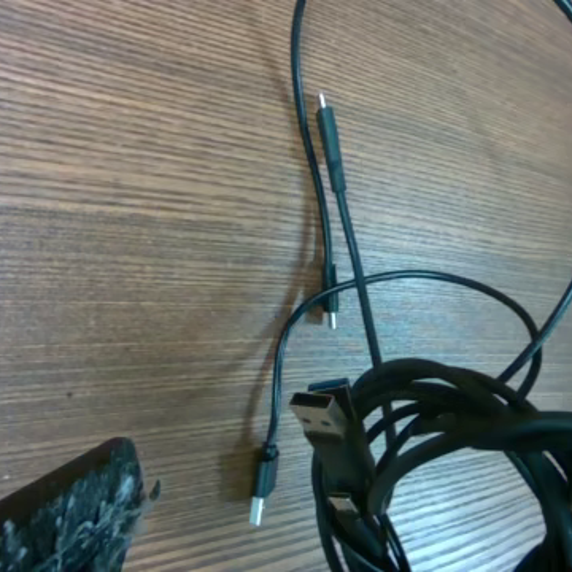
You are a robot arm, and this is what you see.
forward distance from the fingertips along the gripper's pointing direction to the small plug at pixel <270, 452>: 9.6 centimeters.
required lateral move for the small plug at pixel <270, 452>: Left.
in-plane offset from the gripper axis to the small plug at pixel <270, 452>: Left by 4.0 centimeters, then down by 8.8 centimeters.
